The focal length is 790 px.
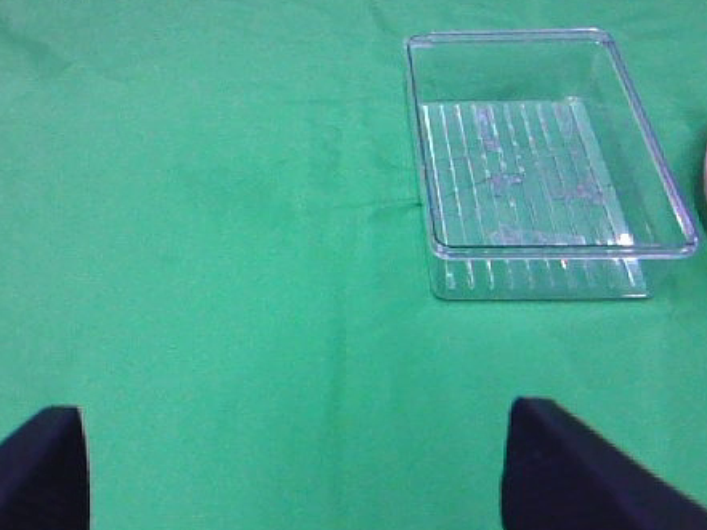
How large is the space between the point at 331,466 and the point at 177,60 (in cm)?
34.3

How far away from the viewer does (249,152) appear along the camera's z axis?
1.709 feet

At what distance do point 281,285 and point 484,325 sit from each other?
0.115 m

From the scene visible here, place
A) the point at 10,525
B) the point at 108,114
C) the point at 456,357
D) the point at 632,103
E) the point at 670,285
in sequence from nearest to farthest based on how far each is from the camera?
the point at 10,525, the point at 456,357, the point at 670,285, the point at 632,103, the point at 108,114

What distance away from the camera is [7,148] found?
1.691 feet

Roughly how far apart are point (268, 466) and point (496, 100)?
1.023 feet

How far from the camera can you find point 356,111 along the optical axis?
551mm

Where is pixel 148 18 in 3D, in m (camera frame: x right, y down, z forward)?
(-0.163, -0.196, 0.616)

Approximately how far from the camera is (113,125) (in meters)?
0.534

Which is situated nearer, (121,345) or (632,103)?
(121,345)

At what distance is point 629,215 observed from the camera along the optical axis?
488 mm

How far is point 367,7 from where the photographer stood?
2.077 ft

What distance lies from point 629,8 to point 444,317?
0.343m

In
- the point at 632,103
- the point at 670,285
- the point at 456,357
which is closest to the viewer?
the point at 456,357

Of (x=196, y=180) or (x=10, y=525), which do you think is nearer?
(x=10, y=525)

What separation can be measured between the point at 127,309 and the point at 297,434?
12.3cm

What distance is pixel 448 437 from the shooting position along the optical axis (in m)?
0.396

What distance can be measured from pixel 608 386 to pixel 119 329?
0.850 ft

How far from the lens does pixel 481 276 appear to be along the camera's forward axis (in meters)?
0.449

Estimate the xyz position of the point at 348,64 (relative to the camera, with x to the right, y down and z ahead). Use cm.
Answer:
(-0.4, -14.8, 58.4)

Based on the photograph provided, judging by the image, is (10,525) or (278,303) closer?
(10,525)

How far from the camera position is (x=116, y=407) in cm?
39.7

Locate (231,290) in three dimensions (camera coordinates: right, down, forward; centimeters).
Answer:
(-7.0, 1.5, 44.7)
